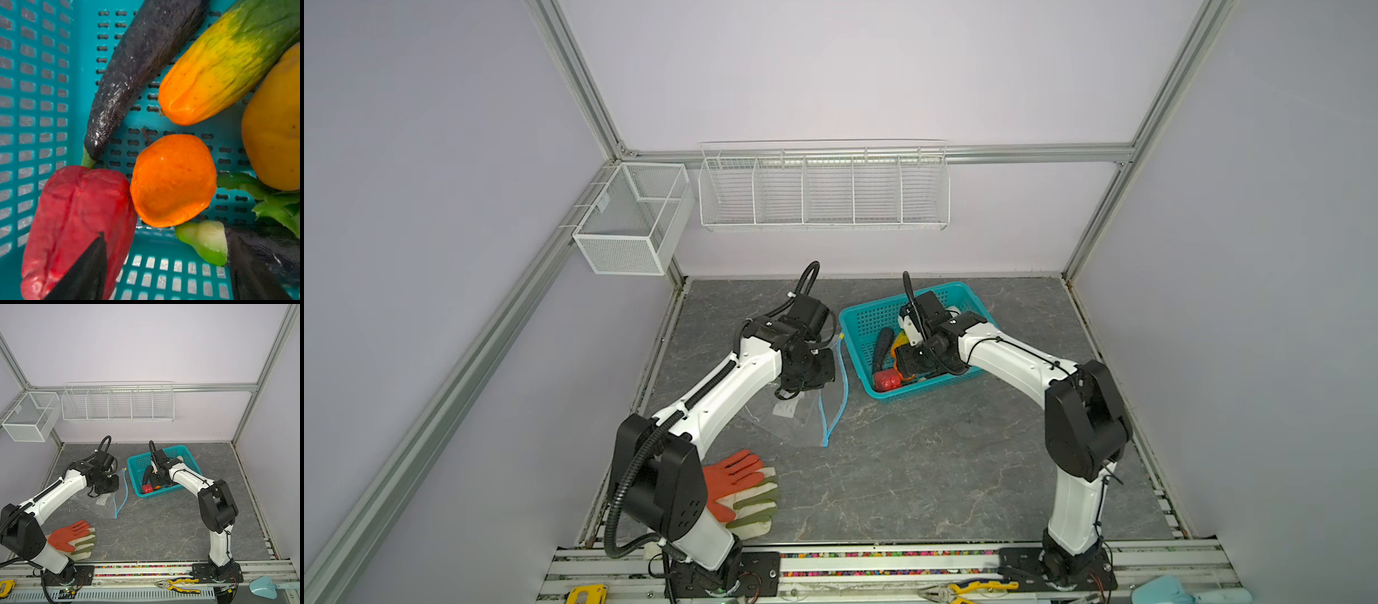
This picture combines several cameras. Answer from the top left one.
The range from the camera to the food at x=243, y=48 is 11.6 centimetres.
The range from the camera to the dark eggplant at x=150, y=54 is 13.2 centimetres.
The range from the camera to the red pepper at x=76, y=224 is 11.0 centimetres.
